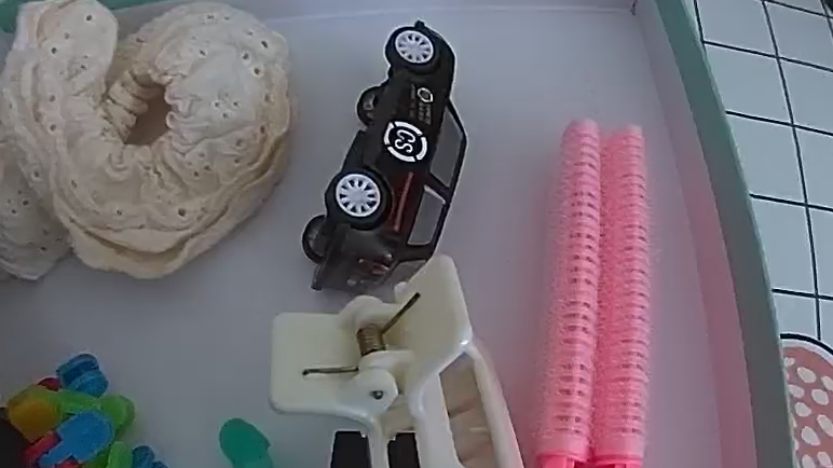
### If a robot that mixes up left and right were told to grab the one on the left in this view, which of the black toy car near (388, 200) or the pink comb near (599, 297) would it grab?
the pink comb

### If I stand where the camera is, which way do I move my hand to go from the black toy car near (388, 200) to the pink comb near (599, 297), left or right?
right

